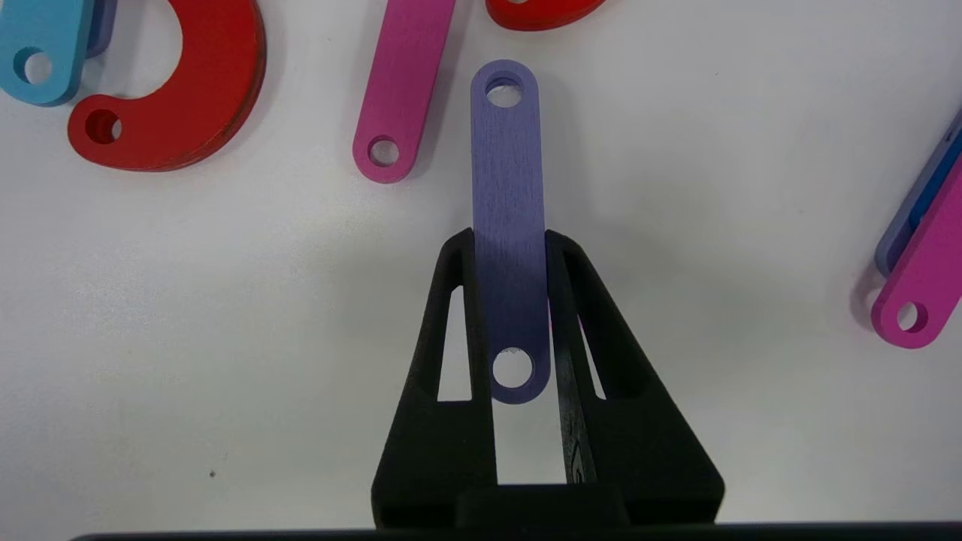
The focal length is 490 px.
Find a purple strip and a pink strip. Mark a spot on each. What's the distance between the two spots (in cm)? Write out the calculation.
Purple strip: pixel (506, 126), depth ≈ 11.7 cm
Pink strip: pixel (415, 25), depth ≈ 13.5 cm
Difference in the image plane ≈ 4.2 cm
Depth difference = 13.5 - 11.7 = 1.8 cm
Straight-line distance = √(difference in the image plane² + depth difference²) = √(4.2² + 1.8²) = 4.6 cm
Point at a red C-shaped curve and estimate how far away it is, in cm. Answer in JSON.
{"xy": [182, 121], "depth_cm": 13.2}
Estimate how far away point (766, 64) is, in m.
0.147
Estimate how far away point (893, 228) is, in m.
0.150
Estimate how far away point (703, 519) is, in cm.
6.5
